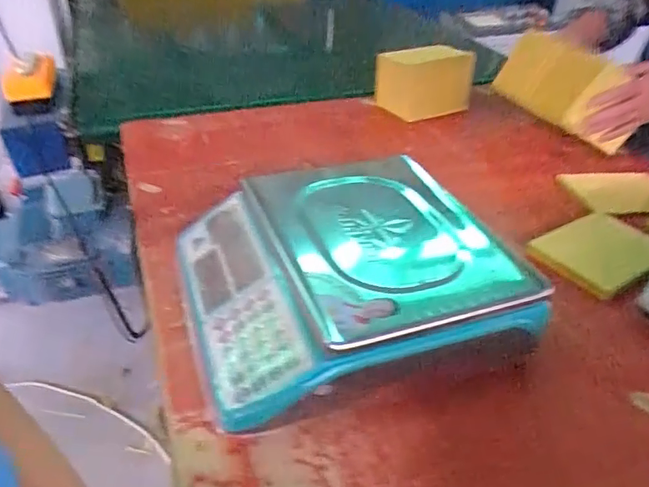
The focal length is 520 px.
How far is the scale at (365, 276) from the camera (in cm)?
58.4
